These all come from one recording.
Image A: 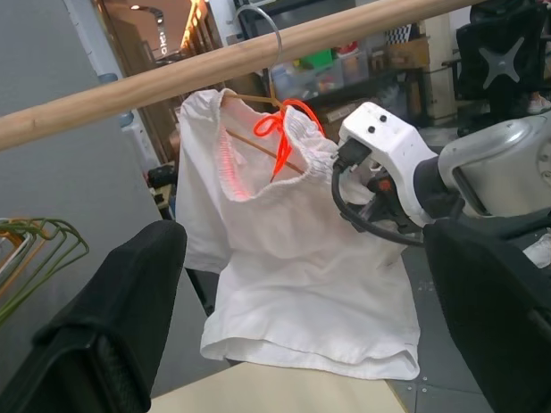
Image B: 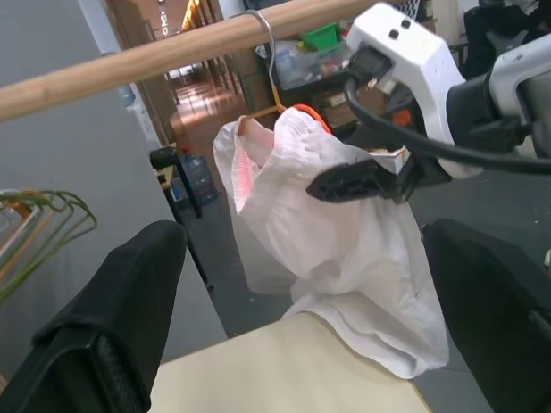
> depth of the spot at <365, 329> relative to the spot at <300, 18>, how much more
roughly 3.2 in
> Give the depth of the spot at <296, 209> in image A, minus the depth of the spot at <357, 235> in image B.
2.1 in
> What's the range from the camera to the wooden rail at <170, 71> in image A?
roughly 10.6 in
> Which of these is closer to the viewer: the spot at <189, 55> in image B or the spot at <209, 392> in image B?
the spot at <189, 55> in image B
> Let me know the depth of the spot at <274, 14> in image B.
roughly 10.9 in
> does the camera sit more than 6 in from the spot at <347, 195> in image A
yes
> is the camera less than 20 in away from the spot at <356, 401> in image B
yes
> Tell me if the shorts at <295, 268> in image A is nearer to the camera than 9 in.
no
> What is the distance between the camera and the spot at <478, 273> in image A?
roughly 3.0 in
